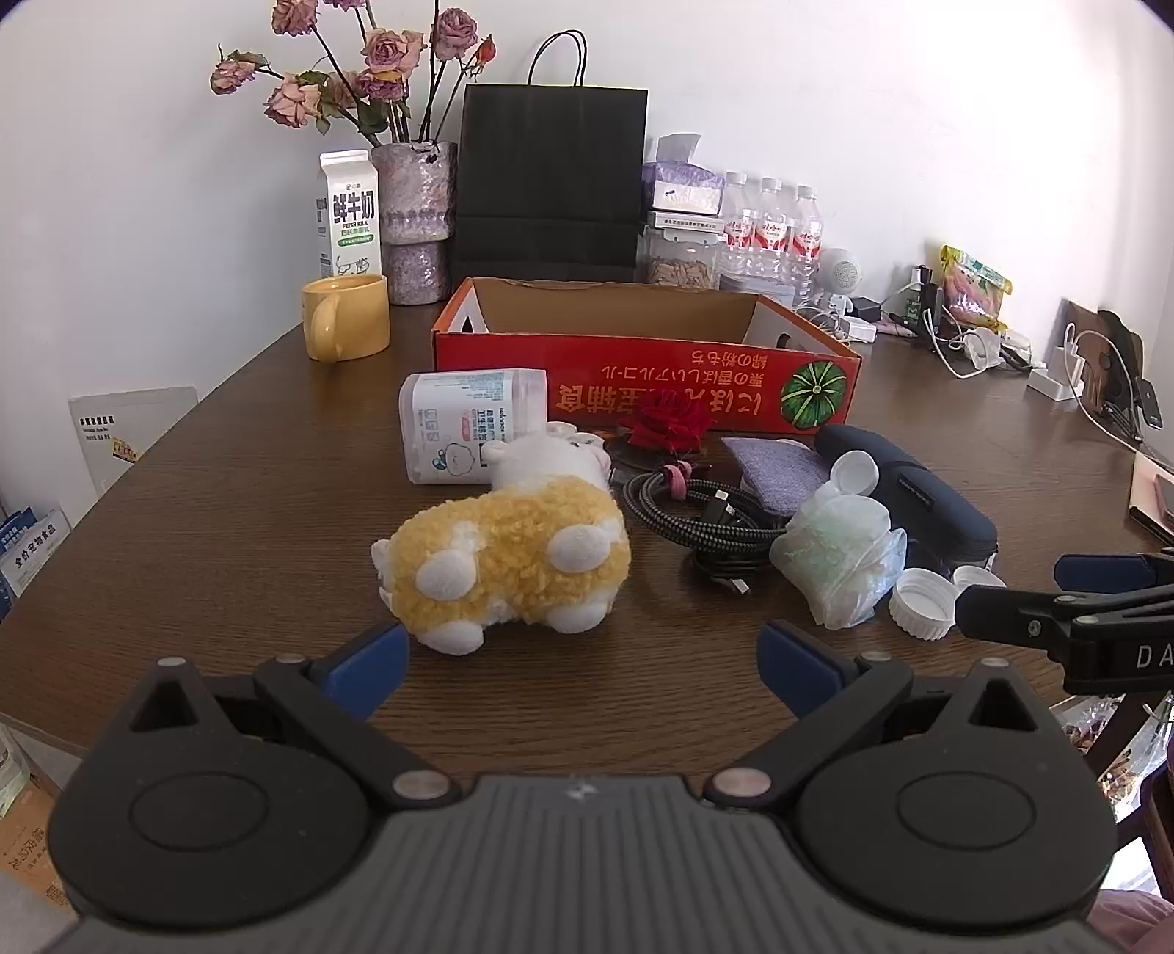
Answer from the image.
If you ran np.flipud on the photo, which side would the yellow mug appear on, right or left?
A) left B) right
A)
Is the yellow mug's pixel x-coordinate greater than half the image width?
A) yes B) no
B)
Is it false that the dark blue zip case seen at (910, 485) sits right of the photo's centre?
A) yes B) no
B)
